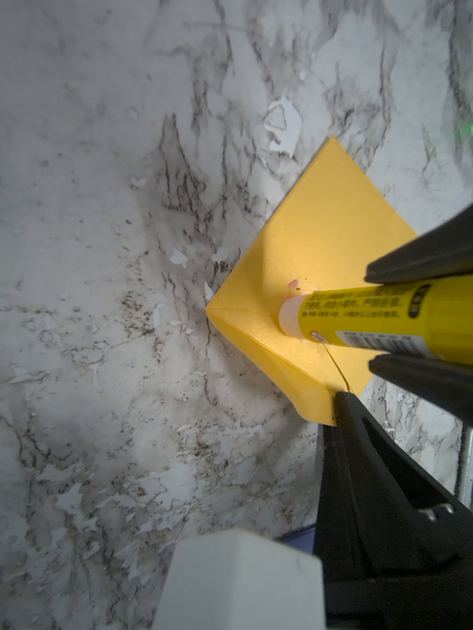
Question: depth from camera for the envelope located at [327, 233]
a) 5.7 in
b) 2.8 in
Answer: a

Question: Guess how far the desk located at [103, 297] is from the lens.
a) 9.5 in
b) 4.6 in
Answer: b

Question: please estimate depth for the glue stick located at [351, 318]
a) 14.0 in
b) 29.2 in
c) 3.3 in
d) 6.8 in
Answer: c

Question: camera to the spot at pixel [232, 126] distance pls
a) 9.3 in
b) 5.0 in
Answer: b

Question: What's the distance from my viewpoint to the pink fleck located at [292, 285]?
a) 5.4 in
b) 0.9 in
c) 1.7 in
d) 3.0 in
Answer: a

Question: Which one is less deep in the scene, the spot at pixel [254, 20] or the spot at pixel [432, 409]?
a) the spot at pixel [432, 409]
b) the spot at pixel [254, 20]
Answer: b

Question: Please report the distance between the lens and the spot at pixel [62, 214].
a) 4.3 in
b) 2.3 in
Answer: a

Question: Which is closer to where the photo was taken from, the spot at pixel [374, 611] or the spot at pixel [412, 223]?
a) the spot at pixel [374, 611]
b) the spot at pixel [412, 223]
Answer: a

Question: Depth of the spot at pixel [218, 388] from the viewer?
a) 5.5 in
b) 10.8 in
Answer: a

